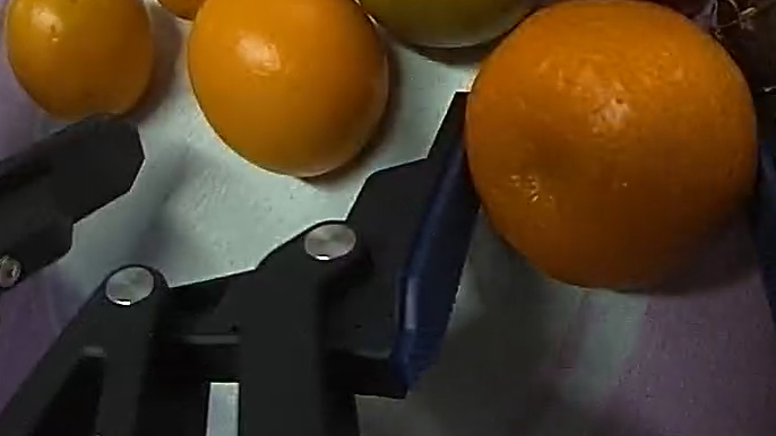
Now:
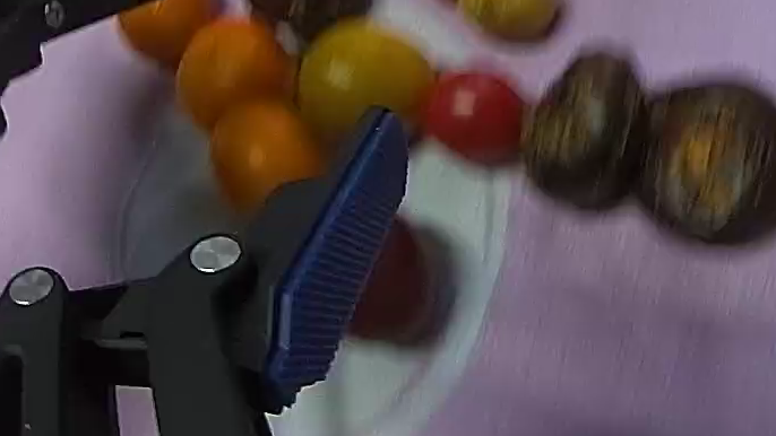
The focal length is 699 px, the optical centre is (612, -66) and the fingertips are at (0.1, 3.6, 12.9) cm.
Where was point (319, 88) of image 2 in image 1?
out of view
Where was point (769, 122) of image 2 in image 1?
out of view
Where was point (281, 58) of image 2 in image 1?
out of view
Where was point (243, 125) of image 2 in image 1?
[249, 6]
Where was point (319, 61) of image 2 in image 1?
out of view
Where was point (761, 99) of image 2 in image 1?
out of view
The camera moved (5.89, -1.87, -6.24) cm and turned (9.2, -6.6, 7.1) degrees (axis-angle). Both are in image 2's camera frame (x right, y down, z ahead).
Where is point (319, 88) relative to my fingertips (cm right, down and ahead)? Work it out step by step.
In image 1: out of view, so can't triangulate
Depth ≈ 18.0 cm
Right of the camera ≈ -8.2 cm
Down from the camera ≈ 4.3 cm
From the fingertips = (right, down, depth) - fingertips = (-8.2, 4.3, 18.0) - (0.1, 3.6, 12.9) = (-8.3, 0.7, 5.1) cm
Between the fingers? no
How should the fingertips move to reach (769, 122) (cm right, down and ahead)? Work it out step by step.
In image 1: out of view, so can't triangulate
Depth ≈ 15.5 cm
Right of the camera ≈ 3.6 cm
Down from the camera ≈ 4.4 cm
From the fingertips = (right, down, depth) - fingertips = (3.6, 4.4, 15.5) - (0.1, 3.6, 12.9) = (3.5, 0.8, 2.6) cm
Between the fingers? no
